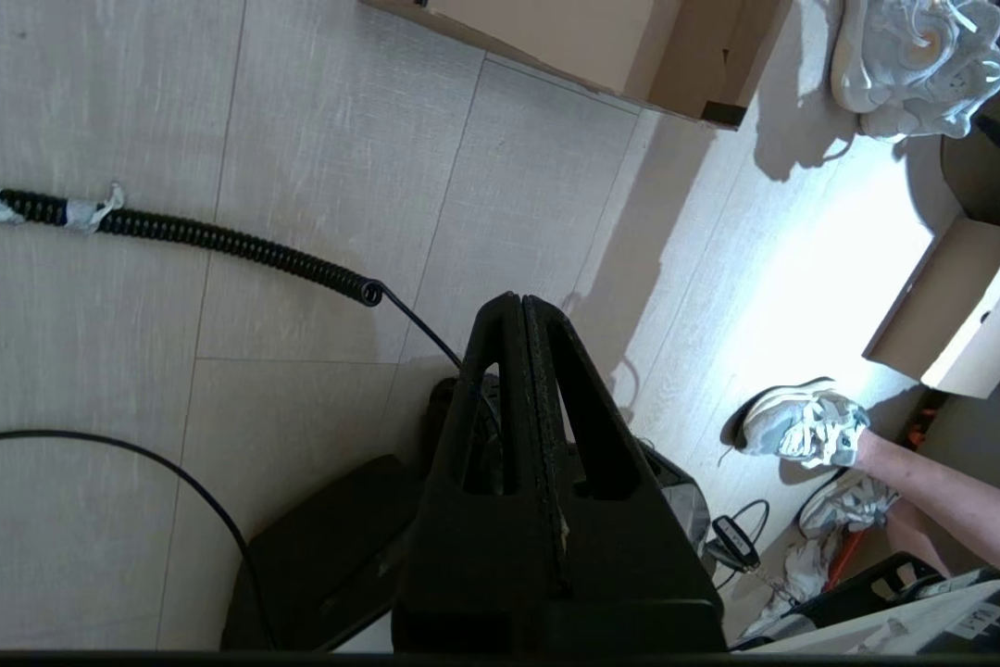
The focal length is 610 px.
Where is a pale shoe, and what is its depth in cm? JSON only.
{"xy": [801, 427], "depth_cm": 99.5}
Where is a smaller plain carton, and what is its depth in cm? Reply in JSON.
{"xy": [958, 316], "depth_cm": 100.9}
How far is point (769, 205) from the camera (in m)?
0.822
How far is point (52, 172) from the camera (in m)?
0.435
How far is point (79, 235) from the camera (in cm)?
46.1
